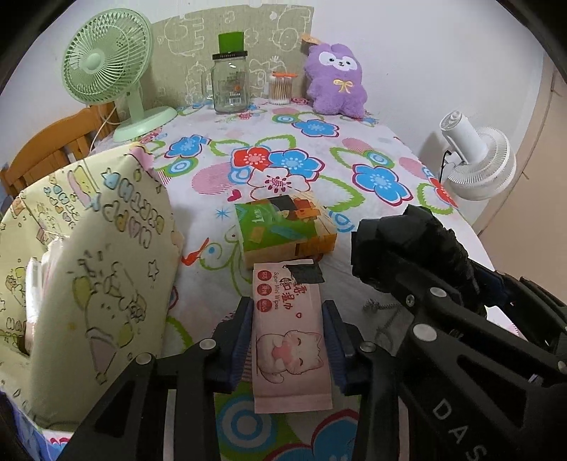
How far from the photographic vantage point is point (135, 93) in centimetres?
30.9

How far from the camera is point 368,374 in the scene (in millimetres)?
64

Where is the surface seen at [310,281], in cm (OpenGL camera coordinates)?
(1.5, -2.0, -13.0)

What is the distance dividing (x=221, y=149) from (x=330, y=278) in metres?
0.239

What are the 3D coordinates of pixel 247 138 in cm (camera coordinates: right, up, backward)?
(-5.9, 16.9, -30.3)

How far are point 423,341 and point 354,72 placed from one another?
0.528m

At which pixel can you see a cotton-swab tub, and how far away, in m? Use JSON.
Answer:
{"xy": [281, 88], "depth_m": 0.403}

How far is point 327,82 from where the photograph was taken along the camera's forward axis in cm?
35.6

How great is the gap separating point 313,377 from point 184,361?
0.065 m

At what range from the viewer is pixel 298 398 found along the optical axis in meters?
0.091

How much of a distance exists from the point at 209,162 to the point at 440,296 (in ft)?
0.927

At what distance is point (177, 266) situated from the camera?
160 millimetres

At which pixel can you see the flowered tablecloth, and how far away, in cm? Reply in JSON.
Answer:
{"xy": [371, 170], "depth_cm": 26.4}

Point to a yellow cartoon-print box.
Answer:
(88,265)

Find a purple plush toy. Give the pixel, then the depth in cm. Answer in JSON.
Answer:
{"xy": [336, 82], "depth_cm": 35.3}

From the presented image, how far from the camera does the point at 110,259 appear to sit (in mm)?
75

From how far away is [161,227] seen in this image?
0.128m

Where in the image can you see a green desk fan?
[106,64]

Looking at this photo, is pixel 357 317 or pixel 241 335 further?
pixel 357 317

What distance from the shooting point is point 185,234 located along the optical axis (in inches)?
7.22

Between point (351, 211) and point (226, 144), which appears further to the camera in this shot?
point (226, 144)

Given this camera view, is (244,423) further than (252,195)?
No

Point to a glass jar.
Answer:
[228, 84]
